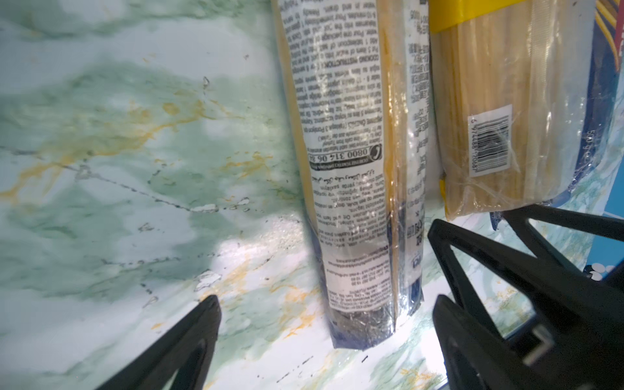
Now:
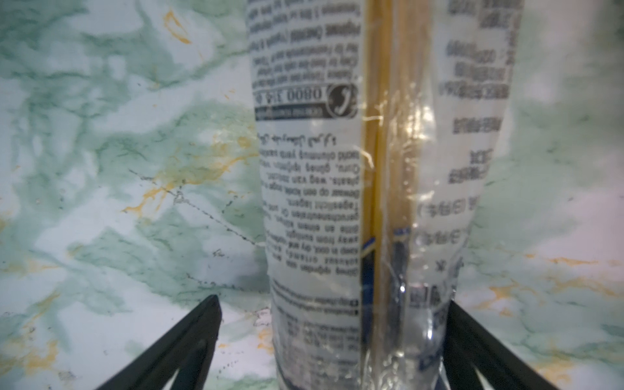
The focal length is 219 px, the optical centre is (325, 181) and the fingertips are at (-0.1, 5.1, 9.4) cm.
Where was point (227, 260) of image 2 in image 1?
[157, 232]
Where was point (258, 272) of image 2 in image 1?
[196, 237]
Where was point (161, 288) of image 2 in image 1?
[61, 287]
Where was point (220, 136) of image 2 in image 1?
[140, 101]
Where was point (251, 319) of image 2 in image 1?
[191, 286]
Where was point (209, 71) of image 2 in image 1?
[121, 30]
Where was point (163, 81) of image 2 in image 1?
[48, 31]
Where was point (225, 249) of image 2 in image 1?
[154, 222]
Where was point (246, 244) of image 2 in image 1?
[180, 212]
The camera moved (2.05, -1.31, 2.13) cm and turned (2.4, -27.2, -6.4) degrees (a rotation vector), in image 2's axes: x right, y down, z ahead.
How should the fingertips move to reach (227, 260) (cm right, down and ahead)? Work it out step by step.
Match in image 1: (157, 232)
Lens distortion: small
With the camera's turn undone = (157, 232) rotated by (-2.4, 27.2, 6.4) degrees = (281, 220)
Disparity in x = 281 - 227 = 54 px
Pixels from centre = 281 - 325 = -44 px
Depth = (focal length × move right - pixels from centre × move ahead) / disparity = (219 × 2.05 - (-44) × 2.13) / 54 = (448.95 - (-93.72)) / 54 = 542.67 / 54 = 10.0 cm
Right of the camera ≈ -4.6 cm
Down from the camera ≈ 3.4 cm
From the fingertips = (right, down, depth) - fingertips = (-4.6, 3.4, 10.0) - (-0.1, 5.1, 9.4) = (-4.5, -1.7, 0.6) cm
Between the fingers? maybe
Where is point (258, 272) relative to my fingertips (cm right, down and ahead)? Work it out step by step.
Match in image 1: (196, 237)
Lens distortion: small
With the camera's turn undone = (196, 237) rotated by (-2.4, 27.2, 6.4) degrees = (307, 231)
Disparity in x = 307 - 258 = 49 px
Pixels from centre = 307 - 325 = -18 px
Depth = (focal length × move right - pixels from centre × move ahead) / disparity = (219 × 2.05 - (-18) × 2.13) / 49 = (448.95 - (-38.34)) / 49 = 487.29 / 49 = 9.9 cm
Right of the camera ≈ -3.0 cm
Down from the camera ≈ 3.9 cm
From the fingertips = (right, down, depth) - fingertips = (-3.0, 3.9, 9.9) - (-0.1, 5.1, 9.4) = (-2.9, -1.2, 0.5) cm
Between the fingers? maybe
